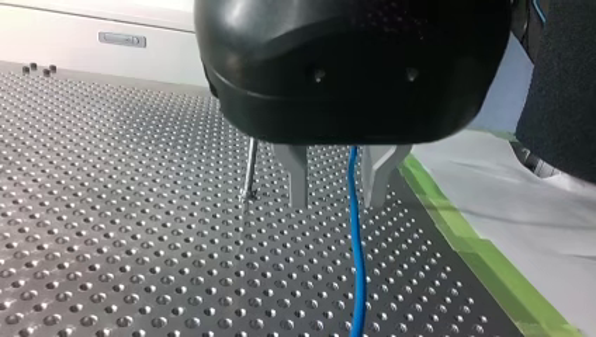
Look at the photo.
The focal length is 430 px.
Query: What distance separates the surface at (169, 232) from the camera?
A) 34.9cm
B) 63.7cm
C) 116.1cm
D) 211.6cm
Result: A
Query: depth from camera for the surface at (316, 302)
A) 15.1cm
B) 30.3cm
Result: B
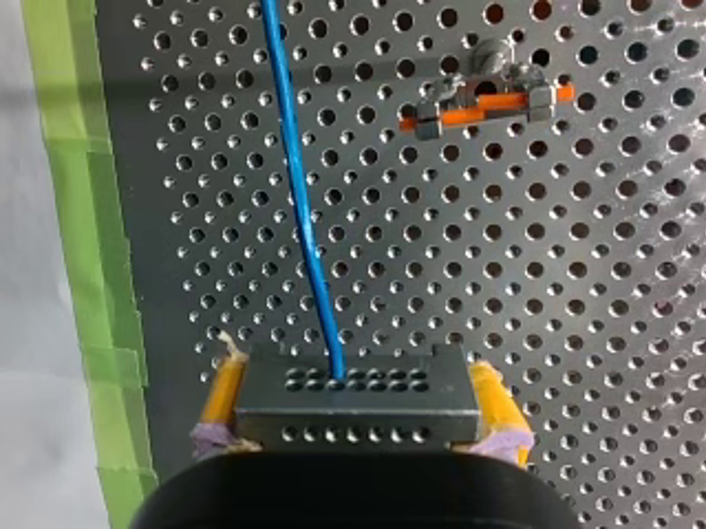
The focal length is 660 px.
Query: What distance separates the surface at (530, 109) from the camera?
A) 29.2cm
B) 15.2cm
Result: B
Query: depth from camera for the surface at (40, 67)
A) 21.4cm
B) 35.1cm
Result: B
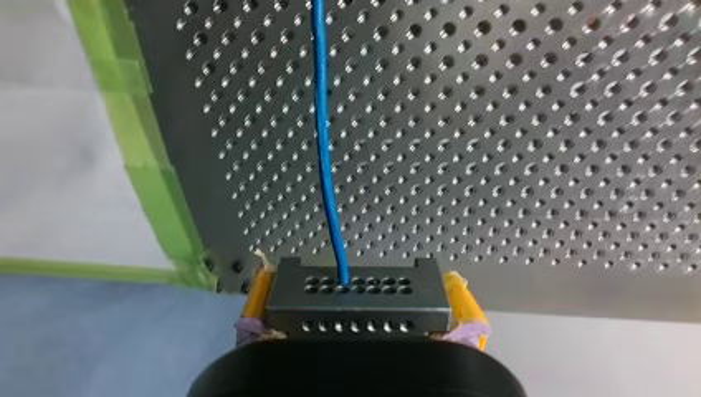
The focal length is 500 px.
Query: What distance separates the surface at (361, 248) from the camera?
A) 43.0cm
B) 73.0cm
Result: A
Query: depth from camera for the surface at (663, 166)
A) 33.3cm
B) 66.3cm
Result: A
